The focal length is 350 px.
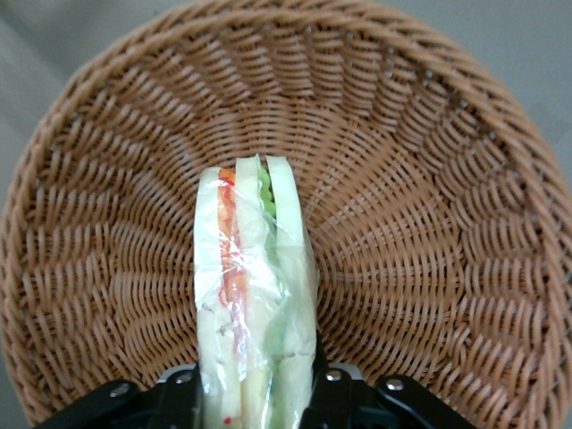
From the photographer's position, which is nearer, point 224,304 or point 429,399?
point 429,399

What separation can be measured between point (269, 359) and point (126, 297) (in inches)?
5.76

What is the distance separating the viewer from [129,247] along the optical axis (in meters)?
0.227

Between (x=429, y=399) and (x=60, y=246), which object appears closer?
(x=429, y=399)

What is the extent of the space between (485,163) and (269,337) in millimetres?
130

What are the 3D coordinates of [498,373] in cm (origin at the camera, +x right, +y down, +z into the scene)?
(10.4, 7.6, 17.1)

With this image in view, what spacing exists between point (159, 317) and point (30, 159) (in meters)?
0.116

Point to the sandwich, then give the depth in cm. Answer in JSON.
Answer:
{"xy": [253, 295], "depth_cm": 12.8}

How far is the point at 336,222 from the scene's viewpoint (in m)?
0.209

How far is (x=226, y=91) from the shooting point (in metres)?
0.201

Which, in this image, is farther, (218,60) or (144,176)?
(144,176)

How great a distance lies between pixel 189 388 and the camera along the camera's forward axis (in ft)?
0.358

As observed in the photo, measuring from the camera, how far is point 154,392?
0.366ft

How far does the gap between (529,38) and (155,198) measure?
247mm

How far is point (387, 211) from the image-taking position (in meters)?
0.203

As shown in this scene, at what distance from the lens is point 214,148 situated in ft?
0.702

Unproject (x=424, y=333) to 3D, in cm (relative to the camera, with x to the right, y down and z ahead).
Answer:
(7.9, 6.7, 20.3)

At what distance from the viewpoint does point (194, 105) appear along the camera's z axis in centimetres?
20.6
